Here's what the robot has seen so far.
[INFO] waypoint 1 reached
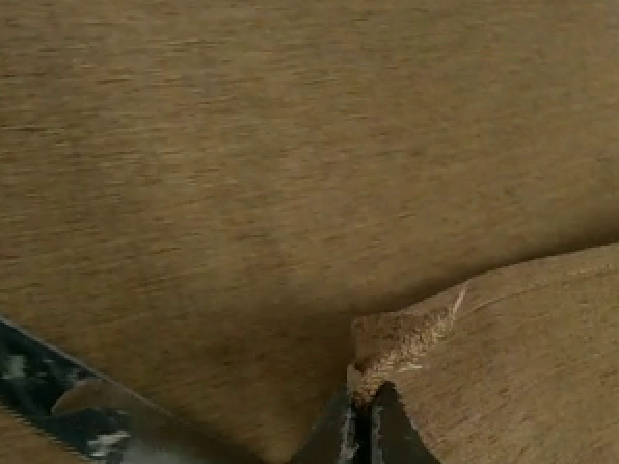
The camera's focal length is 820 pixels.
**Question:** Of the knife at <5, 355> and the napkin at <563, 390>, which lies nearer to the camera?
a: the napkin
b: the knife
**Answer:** b

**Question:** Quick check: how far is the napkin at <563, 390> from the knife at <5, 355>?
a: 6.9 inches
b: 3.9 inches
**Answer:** a

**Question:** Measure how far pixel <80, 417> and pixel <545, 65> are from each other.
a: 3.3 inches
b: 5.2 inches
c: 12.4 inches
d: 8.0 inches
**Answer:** d

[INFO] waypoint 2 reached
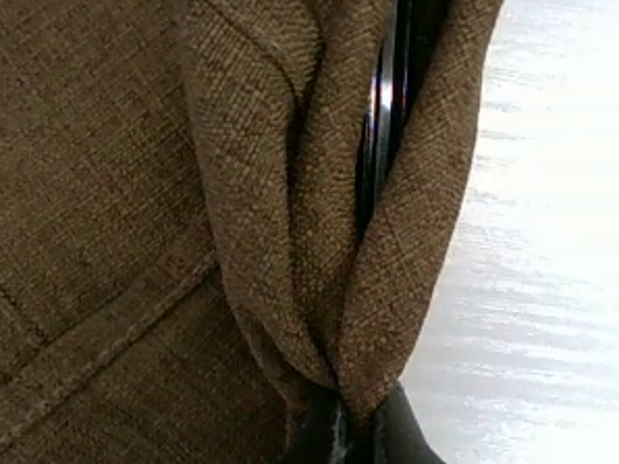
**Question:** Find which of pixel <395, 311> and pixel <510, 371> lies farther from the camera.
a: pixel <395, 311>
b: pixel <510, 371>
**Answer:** b

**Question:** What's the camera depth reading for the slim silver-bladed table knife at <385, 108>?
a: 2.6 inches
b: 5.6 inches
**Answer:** b

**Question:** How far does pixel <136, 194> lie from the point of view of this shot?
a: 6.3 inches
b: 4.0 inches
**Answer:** a

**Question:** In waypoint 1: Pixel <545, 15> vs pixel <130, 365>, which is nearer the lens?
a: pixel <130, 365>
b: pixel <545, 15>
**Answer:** a

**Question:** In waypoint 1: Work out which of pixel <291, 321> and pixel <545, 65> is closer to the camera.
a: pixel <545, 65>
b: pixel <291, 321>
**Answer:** b

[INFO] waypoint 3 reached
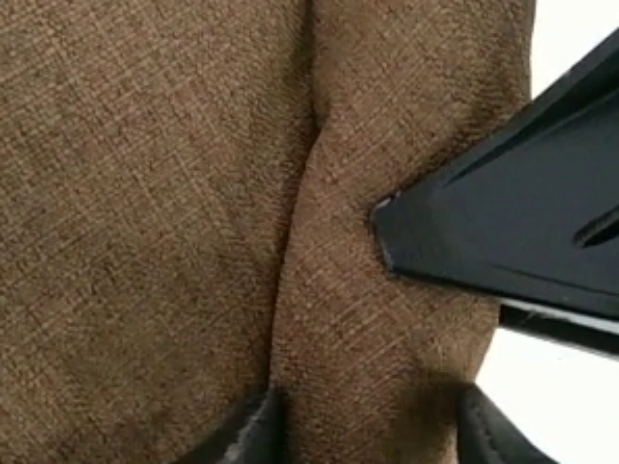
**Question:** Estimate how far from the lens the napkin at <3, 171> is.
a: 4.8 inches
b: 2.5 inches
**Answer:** a

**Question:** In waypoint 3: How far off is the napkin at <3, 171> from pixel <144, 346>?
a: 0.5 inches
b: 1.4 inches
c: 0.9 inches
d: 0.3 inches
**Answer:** b

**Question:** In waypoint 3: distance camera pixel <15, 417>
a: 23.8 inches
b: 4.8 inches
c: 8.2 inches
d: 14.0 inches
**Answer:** b

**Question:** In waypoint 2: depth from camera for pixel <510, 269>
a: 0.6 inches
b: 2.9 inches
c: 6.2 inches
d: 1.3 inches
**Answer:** c

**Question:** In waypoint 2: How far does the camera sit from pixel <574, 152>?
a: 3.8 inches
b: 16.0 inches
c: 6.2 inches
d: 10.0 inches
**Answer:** c

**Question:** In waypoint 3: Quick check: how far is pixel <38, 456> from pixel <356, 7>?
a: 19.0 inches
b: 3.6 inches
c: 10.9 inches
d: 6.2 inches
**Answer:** b

